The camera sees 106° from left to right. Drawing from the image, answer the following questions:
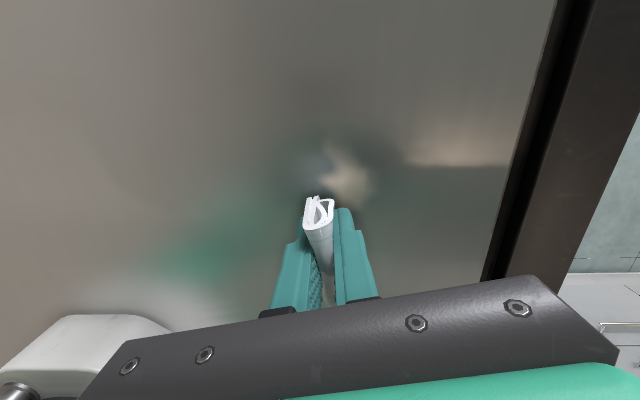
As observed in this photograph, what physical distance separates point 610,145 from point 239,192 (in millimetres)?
228

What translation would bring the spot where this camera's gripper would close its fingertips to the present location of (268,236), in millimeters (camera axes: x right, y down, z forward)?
(-41, 10, 21)

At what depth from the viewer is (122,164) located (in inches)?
6.09

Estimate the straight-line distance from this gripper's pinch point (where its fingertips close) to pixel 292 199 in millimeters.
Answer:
29

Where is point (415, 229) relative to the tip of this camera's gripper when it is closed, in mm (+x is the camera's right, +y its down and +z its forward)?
(61, 4, 16)

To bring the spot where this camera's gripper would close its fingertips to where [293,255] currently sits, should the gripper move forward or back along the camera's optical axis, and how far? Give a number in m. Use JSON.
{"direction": "back", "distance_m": 0.041}

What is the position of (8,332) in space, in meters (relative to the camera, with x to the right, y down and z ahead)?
(-0.281, 0.119, 0.220)

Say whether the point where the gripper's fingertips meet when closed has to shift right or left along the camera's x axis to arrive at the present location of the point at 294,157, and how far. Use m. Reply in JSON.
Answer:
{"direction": "left", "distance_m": 0.020}

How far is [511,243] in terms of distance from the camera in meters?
0.178

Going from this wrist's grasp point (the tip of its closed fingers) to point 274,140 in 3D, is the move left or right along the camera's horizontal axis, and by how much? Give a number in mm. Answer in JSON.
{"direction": "left", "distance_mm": 32}

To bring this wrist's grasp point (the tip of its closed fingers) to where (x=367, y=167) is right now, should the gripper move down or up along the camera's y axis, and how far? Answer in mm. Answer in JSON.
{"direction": "up", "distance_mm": 36}

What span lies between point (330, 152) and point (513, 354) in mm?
122

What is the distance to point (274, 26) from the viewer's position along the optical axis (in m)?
0.124

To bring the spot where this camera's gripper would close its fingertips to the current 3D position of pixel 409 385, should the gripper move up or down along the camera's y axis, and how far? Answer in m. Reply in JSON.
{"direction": "down", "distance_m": 0.018}

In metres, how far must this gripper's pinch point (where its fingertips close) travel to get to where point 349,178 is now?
0.033

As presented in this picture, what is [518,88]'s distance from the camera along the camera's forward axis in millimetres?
132

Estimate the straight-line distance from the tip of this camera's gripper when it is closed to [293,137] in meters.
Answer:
0.057

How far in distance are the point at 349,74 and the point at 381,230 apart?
10.0cm

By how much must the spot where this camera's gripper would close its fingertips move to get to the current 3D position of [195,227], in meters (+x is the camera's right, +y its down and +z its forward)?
(-0.092, 0.004, 0.020)

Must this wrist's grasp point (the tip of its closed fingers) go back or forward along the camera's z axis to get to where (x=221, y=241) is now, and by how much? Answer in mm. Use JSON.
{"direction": "forward", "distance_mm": 24}
